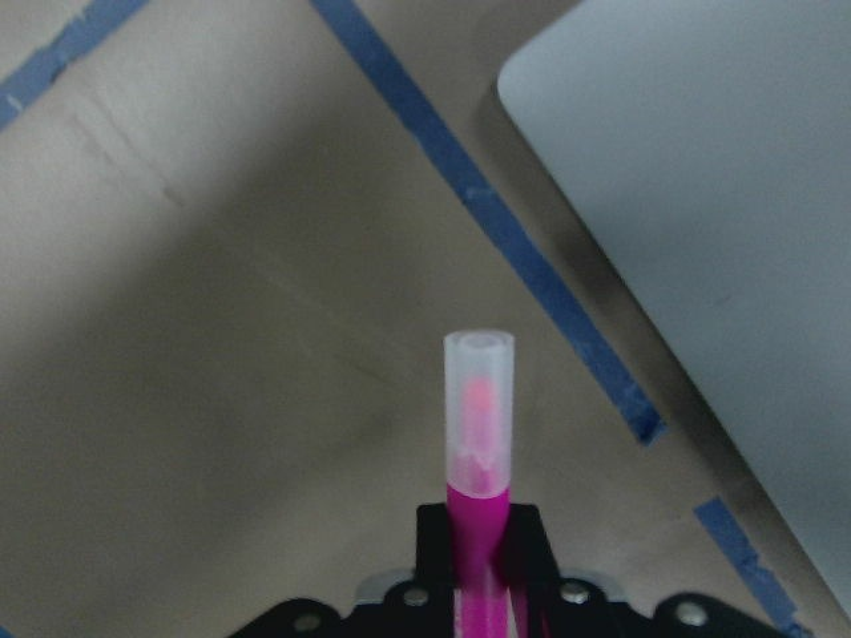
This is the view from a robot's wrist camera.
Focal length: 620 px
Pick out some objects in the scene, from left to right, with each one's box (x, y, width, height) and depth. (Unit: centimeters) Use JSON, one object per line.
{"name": "blue tape strip", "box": [0, 0, 148, 130], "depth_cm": 17.6}
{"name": "blue tape strip", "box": [311, 0, 354, 445], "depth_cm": 18.1}
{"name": "silver laptop", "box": [499, 0, 352, 614], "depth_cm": 17.3}
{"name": "blue tape strip", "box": [694, 497, 118, 141], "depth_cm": 21.4}

